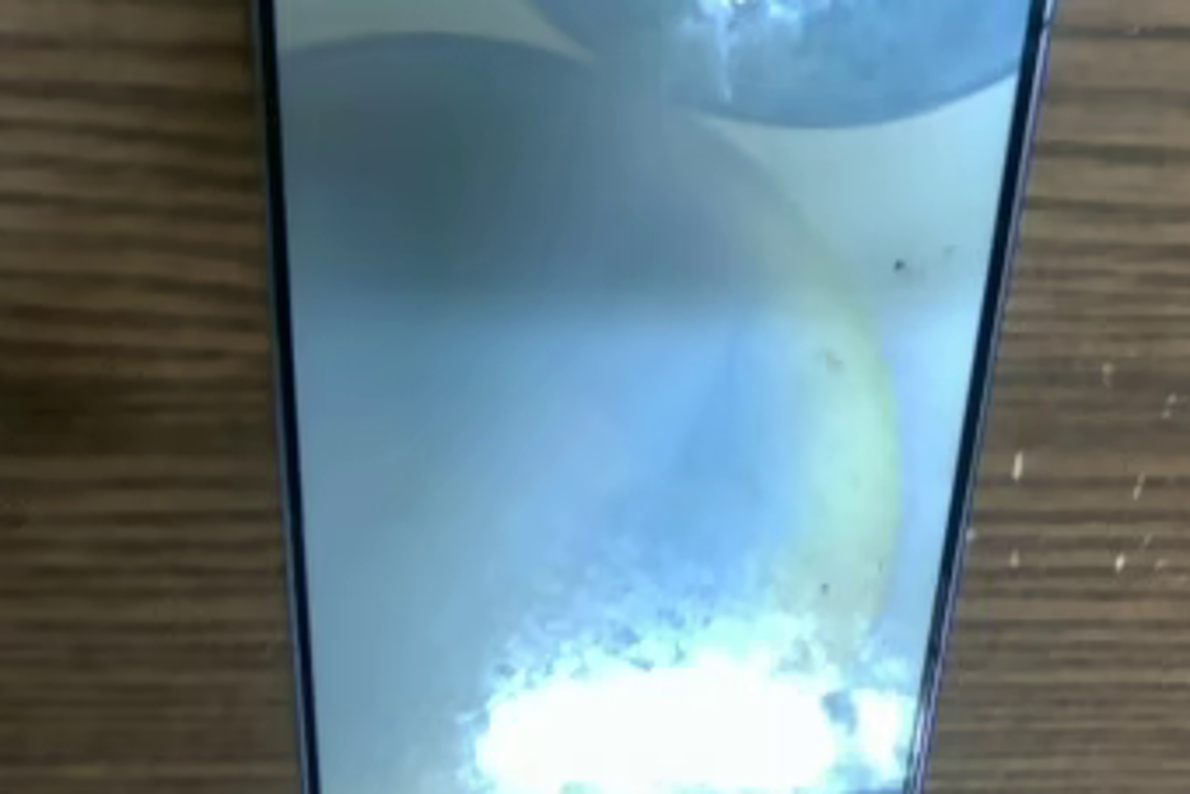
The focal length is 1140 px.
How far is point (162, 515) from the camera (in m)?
0.131
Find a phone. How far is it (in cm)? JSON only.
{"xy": [652, 82], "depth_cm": 10.8}
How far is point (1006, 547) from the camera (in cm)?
13.8
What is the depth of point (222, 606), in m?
0.136
